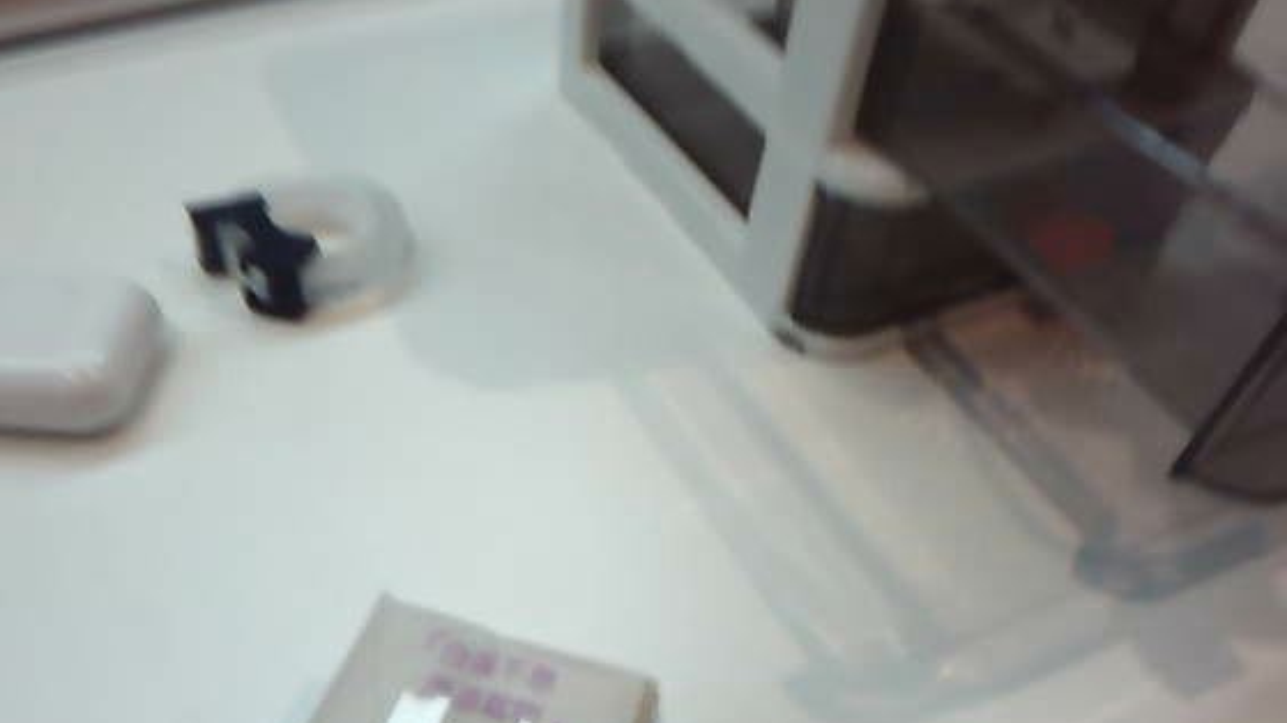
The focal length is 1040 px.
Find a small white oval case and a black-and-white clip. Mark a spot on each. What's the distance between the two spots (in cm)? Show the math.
Small white oval case: at (24, 353), depth ≈ 24.0 cm
Black-and-white clip: at (293, 252), depth ≈ 27.6 cm
Difference in the image plane ≈ 6.0 cm
Depth difference = 27.6 - 24.0 = 3.6 cm
Total distance = √(difference in the image plane² + depth difference²) = √(6.0² + 3.6²) = 7.0 cm
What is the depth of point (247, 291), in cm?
27.8
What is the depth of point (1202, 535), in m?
0.242
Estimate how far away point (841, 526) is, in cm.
24.0
